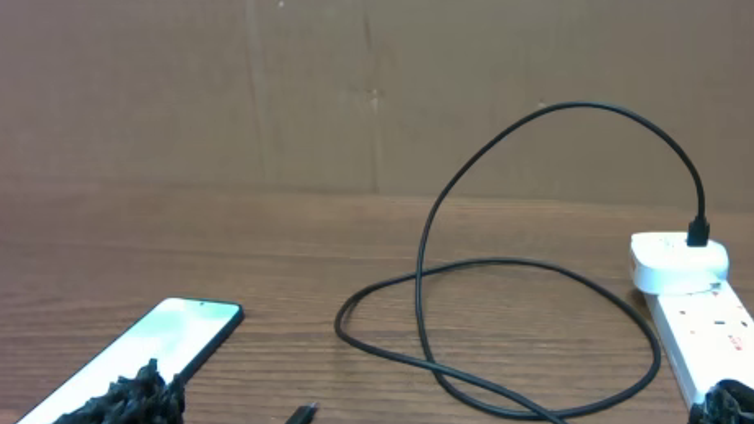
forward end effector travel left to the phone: 25.6 cm.
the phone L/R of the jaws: Left.
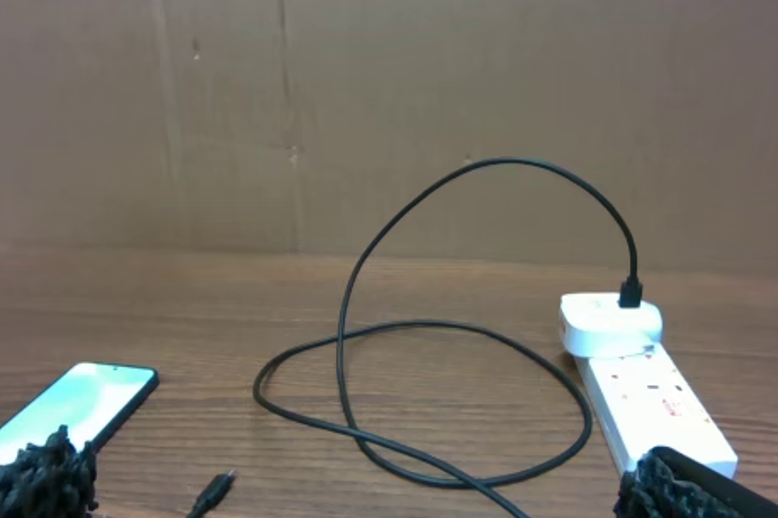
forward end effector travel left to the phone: 25.4 cm.
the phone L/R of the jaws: Left.
